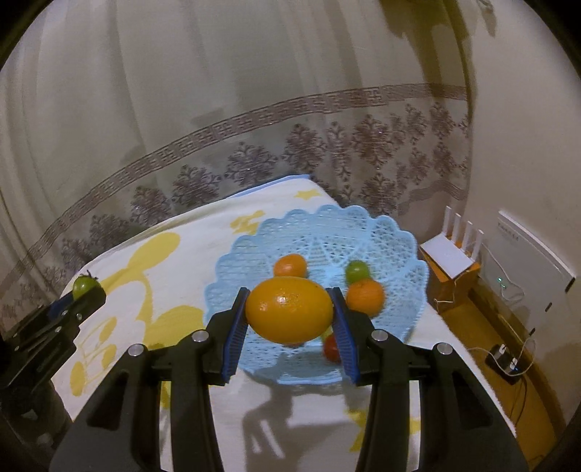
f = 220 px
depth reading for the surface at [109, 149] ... 40.7 cm
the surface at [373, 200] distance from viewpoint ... 61.0 cm
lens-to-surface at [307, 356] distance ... 17.8 cm
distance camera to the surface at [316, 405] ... 14.7 cm
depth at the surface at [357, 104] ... 45.4 cm
